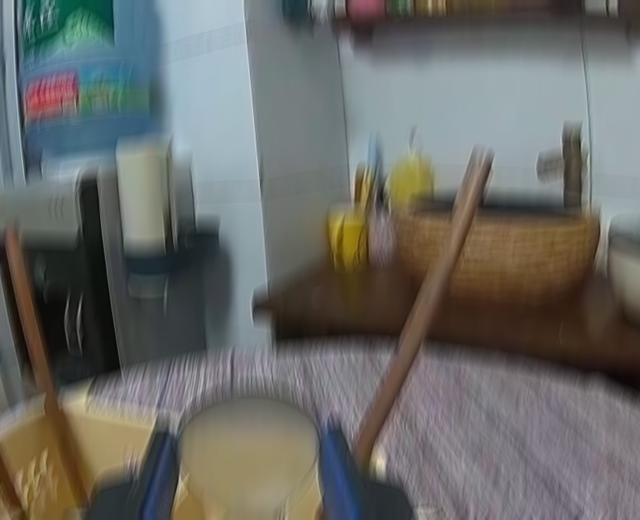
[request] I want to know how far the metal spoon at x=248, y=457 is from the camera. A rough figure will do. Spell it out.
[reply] Four inches.
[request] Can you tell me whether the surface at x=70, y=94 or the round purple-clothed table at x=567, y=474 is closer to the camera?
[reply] The round purple-clothed table at x=567, y=474.
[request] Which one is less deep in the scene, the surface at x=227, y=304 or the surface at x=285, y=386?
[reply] The surface at x=285, y=386.
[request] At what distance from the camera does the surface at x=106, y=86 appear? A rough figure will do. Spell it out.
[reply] Thirty inches.
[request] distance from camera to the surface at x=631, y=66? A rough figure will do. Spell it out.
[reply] Thirty-four inches.
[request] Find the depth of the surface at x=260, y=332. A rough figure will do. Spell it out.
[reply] Thirty-eight inches.
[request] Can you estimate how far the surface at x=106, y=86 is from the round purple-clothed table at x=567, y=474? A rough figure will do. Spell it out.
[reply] Thirty-four inches.
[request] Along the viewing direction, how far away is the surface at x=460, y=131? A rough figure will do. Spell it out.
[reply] Forty-three inches.
